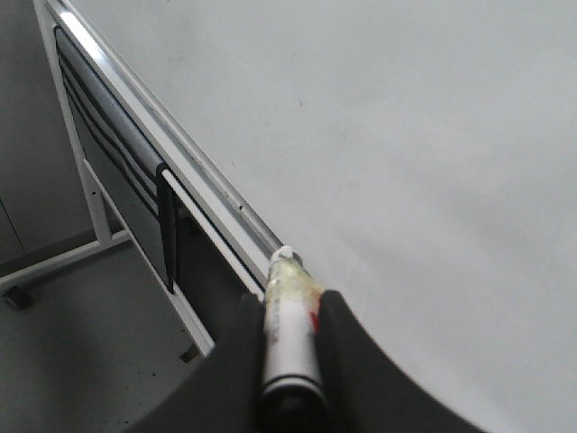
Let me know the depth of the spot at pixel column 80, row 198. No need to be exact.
1119 mm
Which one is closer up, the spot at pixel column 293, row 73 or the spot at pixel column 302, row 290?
The spot at pixel column 302, row 290
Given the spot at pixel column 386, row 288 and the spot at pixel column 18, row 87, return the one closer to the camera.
The spot at pixel column 386, row 288
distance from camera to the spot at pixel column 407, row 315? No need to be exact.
260 mm
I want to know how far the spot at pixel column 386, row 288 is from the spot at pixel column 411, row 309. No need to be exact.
20 mm
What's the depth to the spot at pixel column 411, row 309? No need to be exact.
255 mm
